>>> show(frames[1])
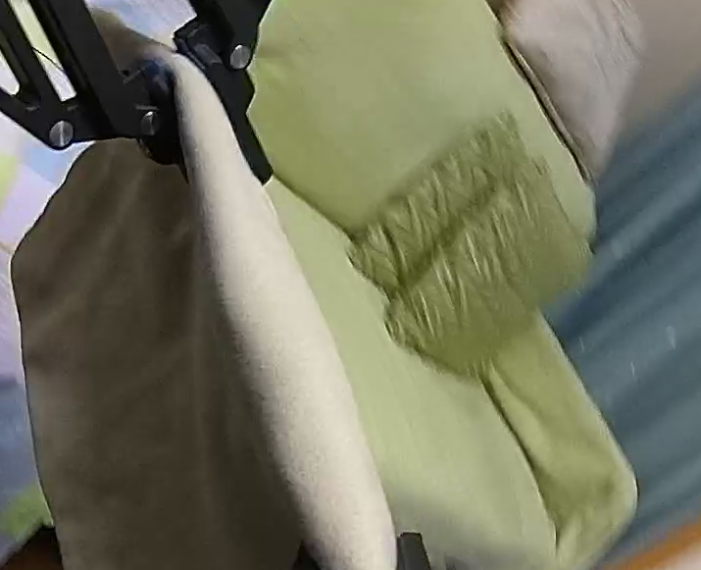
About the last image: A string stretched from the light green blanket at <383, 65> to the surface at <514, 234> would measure 0.34 m.
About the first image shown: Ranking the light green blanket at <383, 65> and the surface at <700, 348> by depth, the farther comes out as the surface at <700, 348>.
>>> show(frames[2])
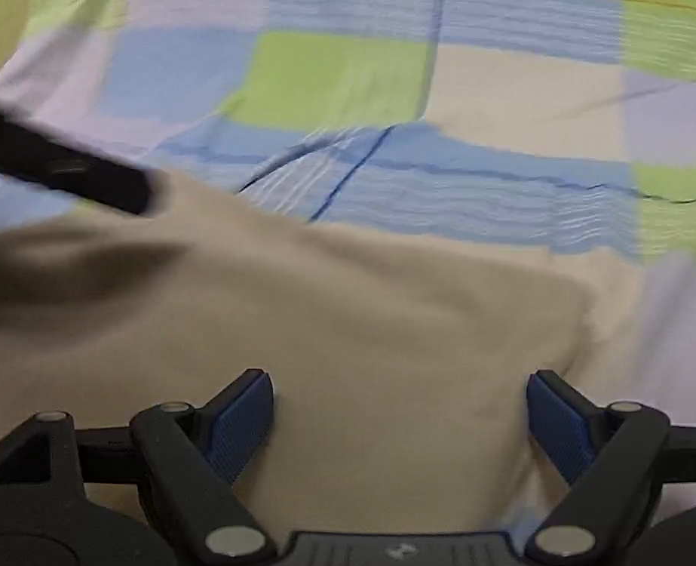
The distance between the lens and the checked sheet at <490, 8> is 0.47 m.
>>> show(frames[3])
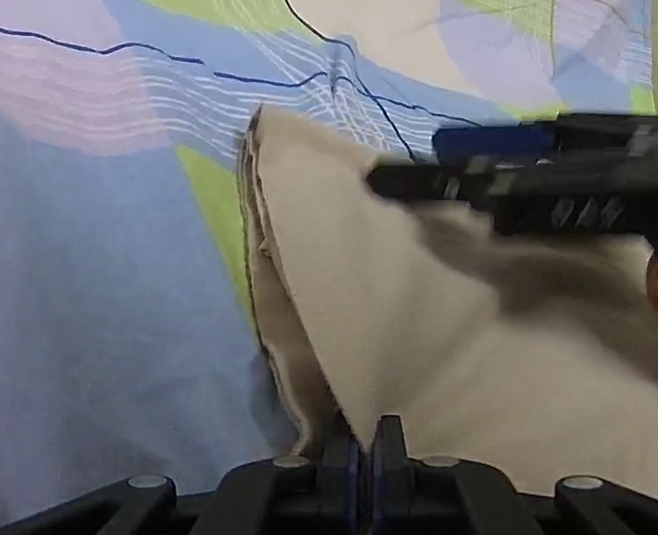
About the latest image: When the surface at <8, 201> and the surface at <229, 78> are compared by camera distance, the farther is the surface at <229, 78>.
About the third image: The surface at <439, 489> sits 0.10 m from the camera.
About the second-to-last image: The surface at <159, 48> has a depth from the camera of 0.53 m.
